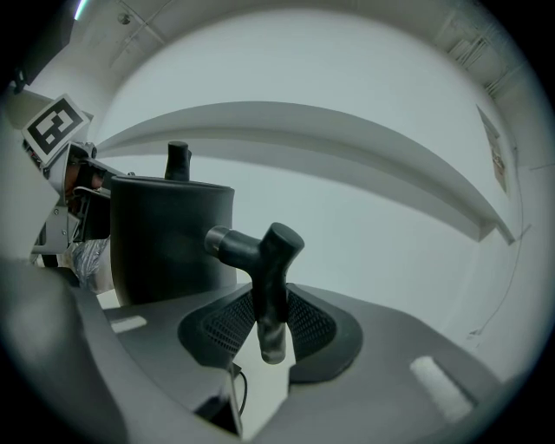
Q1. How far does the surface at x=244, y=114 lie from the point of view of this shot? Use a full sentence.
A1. Along the camera's viewing axis, the surface at x=244, y=114 is 0.419 metres out.

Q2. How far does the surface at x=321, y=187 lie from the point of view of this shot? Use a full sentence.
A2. Along the camera's viewing axis, the surface at x=321, y=187 is 0.469 metres out.

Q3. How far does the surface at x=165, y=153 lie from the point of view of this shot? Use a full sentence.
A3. Along the camera's viewing axis, the surface at x=165, y=153 is 0.622 metres out.

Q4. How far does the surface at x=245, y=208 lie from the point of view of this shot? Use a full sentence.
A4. Along the camera's viewing axis, the surface at x=245, y=208 is 0.522 metres out.

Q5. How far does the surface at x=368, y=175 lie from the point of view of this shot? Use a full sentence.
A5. Along the camera's viewing axis, the surface at x=368, y=175 is 0.435 metres out.

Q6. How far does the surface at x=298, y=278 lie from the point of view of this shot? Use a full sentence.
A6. Along the camera's viewing axis, the surface at x=298, y=278 is 0.486 metres out.

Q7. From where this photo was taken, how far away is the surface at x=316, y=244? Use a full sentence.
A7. The depth at the surface at x=316, y=244 is 0.473 metres.

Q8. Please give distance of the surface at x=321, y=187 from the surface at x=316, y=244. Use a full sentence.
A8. Measured point to point, the surface at x=321, y=187 and the surface at x=316, y=244 are 0.216 metres apart.

